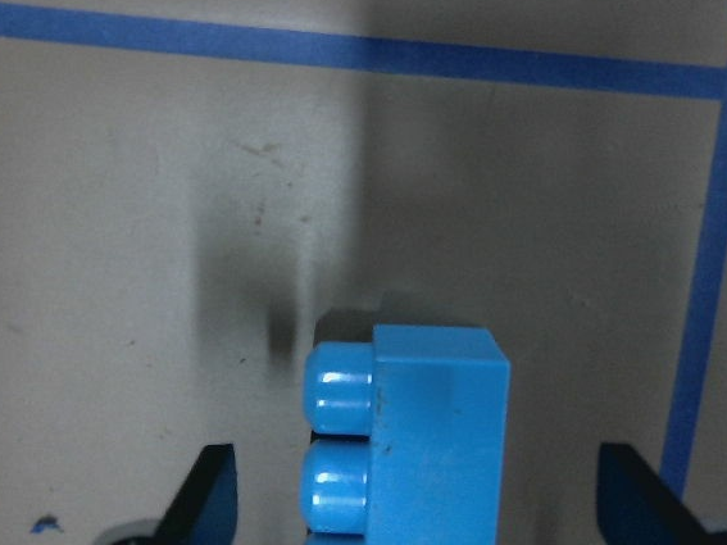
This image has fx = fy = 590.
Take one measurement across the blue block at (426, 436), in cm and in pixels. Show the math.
Actual span: about 5.5 cm
Opposite edges: (326, 434), (503, 439)
Span in pixels = sqrt((503 - 326)^2 + (439 - 434)^2) = 177 px
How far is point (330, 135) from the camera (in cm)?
18.2
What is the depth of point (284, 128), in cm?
18.1
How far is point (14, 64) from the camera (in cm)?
17.6
